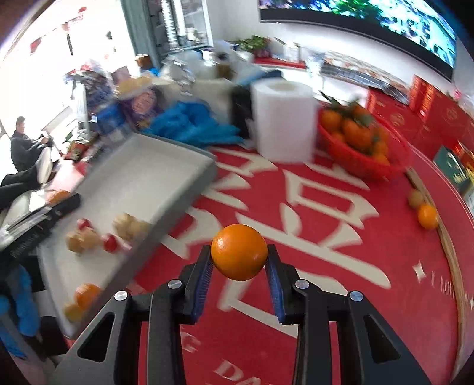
### Estimate the offset from the camera to the paper roll in cm, expressed along x right, y down, z forward.
[5.0, -10.8, 17.9]

